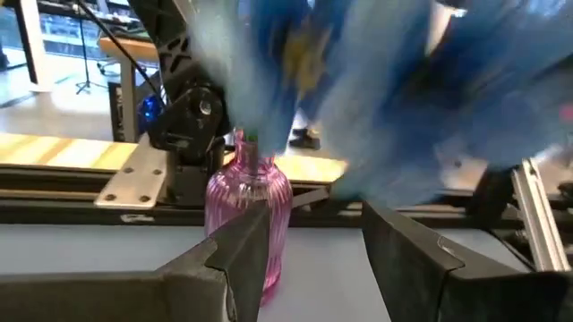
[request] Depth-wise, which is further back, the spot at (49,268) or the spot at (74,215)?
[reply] The spot at (74,215).
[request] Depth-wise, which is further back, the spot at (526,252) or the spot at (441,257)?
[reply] The spot at (526,252).
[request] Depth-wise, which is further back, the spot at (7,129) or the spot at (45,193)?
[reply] The spot at (7,129).
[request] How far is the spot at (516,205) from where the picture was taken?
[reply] Approximately 354 mm.
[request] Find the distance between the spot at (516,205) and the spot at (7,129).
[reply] Approximately 2868 mm.
